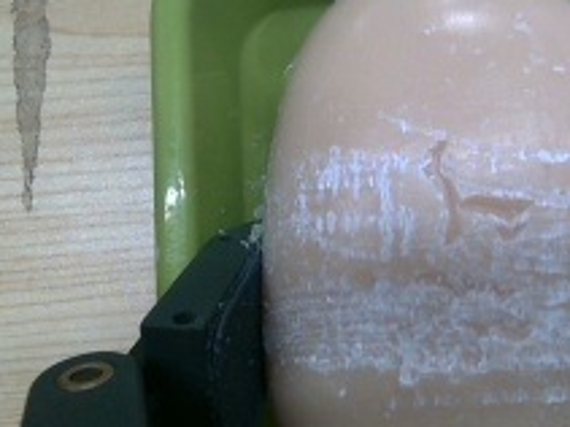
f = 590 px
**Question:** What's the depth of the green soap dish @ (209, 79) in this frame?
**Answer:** 11.1 cm

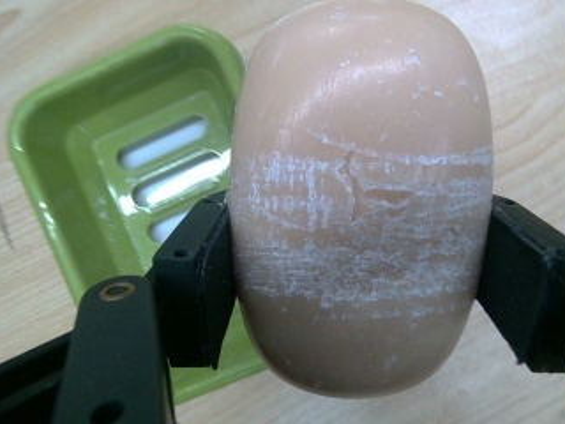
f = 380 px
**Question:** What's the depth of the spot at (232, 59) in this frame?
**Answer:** 14.2 cm

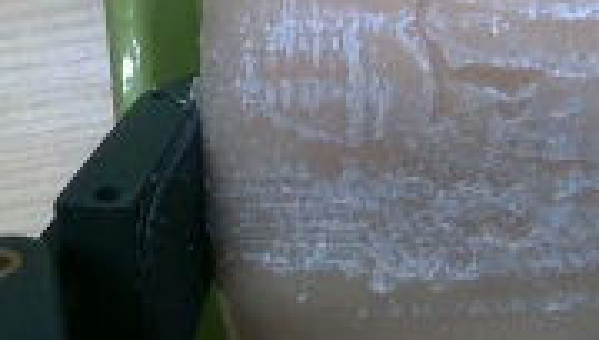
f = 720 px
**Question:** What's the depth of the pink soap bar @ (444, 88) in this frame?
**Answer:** 6.8 cm

